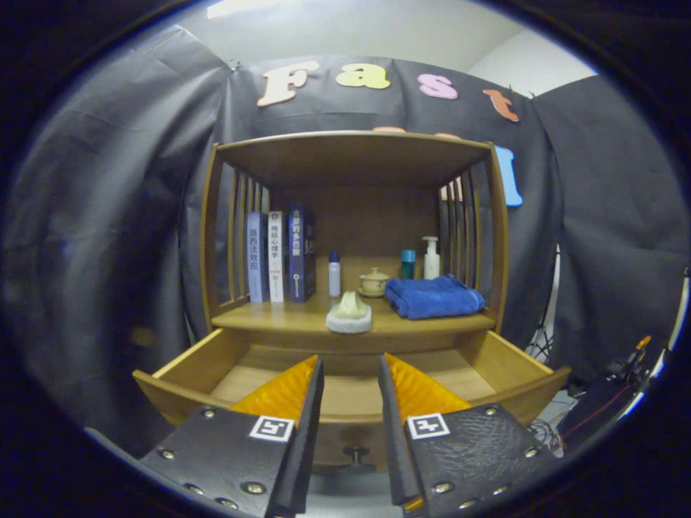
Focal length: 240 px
### Given 40 centimetres, is the lidded pot @ x=374, y=281 nearer the camera than that? Return a boolean.
False

### Given 70 centimetres, is the spot at pixel x=231, y=257 nearer the camera than that? Return a boolean.
True

### Given 70 centimetres, is the spot at pixel x=266, y=370 nearer the camera than that? Return a boolean.
True

### Given 50 centimetres, is the teal-capped bottle @ x=407, y=264 nearer the camera than that? Return a boolean.
False

### Given 20 centimetres, is the folded blue towel @ x=434, y=296 nearer the camera than that? Return a boolean.
False

### Given 40 centimetres, is the small white bottle @ x=335, y=273 nearer the camera than that? Return a boolean.
False

